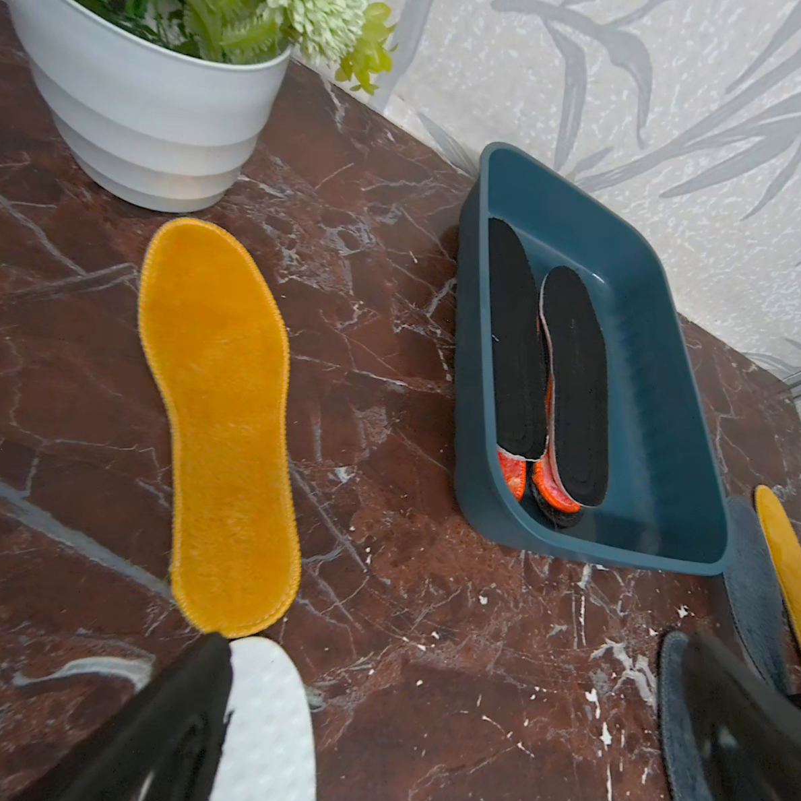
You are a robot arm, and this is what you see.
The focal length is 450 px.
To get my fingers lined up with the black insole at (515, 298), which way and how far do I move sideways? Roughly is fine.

Should be 5 cm right.

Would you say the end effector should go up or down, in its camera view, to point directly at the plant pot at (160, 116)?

Shift up.

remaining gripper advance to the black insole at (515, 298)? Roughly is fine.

33 cm along the approach axis.

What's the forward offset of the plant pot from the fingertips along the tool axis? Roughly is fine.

I'd say 20 cm.

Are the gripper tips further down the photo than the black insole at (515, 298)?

Yes.

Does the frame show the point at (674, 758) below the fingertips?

Yes.

